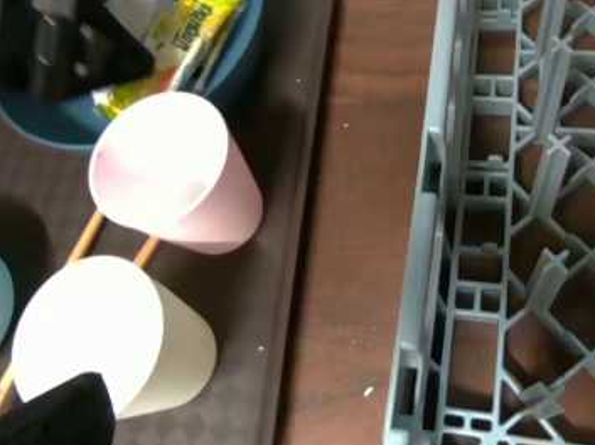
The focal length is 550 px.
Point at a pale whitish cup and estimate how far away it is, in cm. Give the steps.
Pixel: (108, 324)
Endpoints: (21, 319), (215, 354)
Size in the image = sqrt((215 - 21)^2 + (354 - 319)^2) = 197 px
Real size: about 9.8 cm
Depth = focal length * real size / size in the image = 550 * 9.8 / 197 = 27.4 cm
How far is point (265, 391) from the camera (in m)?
0.31
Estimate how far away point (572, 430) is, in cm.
27.8
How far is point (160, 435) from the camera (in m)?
0.31
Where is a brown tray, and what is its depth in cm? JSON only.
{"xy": [2, 181], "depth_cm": 39.8}
